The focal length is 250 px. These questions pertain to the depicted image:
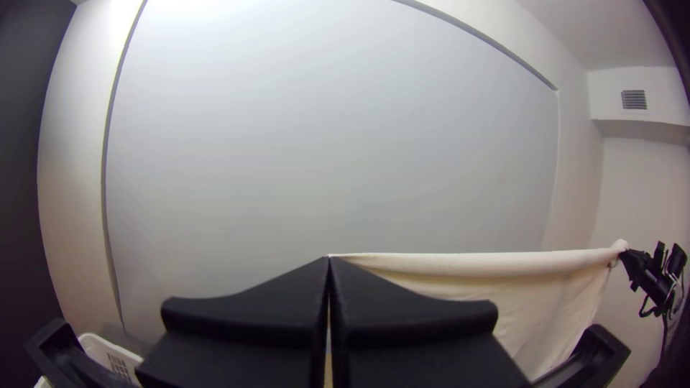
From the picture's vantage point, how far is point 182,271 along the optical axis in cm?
46.9

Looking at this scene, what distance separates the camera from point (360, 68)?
475 mm

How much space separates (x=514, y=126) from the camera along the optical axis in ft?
1.714

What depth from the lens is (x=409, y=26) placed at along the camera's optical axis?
47.7 cm

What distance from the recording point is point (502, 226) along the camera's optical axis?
0.537 meters

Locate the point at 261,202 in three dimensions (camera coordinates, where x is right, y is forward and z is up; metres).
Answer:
(-0.131, 0.476, -0.007)

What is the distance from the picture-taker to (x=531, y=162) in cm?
53.6

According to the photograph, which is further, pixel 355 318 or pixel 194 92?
pixel 194 92

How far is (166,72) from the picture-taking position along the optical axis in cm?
43.1

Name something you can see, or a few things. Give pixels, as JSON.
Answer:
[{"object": "t-shirt", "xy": [496, 266]}]

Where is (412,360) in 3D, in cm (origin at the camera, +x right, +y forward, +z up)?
(1.5, 3.6, -2.9)

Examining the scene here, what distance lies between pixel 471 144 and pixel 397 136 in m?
0.198

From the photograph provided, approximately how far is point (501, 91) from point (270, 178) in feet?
2.106

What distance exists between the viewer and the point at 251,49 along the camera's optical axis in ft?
1.475

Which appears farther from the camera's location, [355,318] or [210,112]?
[210,112]

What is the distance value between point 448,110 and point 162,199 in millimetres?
672

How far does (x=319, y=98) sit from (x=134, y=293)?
0.656m

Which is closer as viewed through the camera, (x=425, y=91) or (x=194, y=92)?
(x=194, y=92)
